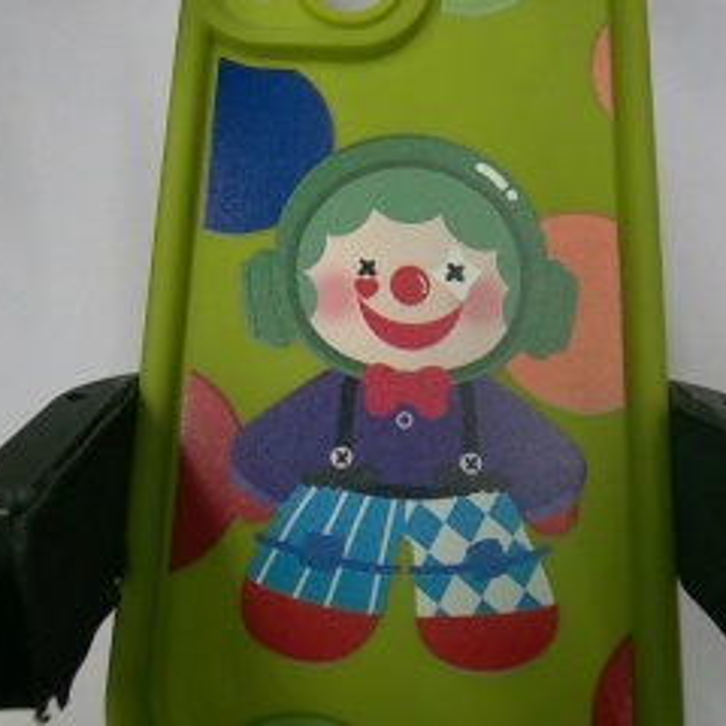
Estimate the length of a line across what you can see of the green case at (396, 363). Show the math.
Real span ≈ 6.5 cm
Edges: (143, 363), (663, 363)
Apparent span = 663 − 143 = 520 px
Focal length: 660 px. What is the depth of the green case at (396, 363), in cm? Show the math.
Depth = focal length × real span / apparent span = 660 × 6.5 / 520 = 8.2 cm
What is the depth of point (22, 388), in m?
0.173
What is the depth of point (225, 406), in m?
0.082
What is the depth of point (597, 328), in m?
0.084
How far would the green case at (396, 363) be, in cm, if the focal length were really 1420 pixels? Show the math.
Depth = focal length × real span / apparent span = 1420 × 6.5 / 520 = 17.8 cm
